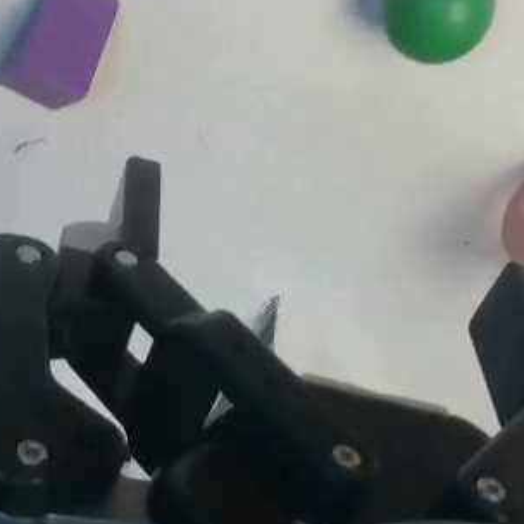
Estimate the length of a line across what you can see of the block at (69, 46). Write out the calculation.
Physical size ≈ 3.1 cm
Opposite edges: (26, 23), (98, 61)
Size in pixels = sqrt((98 - 26)^2 + (61 - 23)^2) = 81 px
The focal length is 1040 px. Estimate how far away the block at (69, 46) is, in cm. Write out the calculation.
Depth = focal length * physical size / size in pixels = 1040 * 3.1 / 81 = 39.8 cm
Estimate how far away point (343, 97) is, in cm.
45.9
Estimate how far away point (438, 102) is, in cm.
46.4
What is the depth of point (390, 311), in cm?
56.1
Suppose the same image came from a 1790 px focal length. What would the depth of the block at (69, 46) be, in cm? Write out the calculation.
Depth = focal length * physical size / size in pixels = 1790 * 3.1 / 81 = 68.5 cm
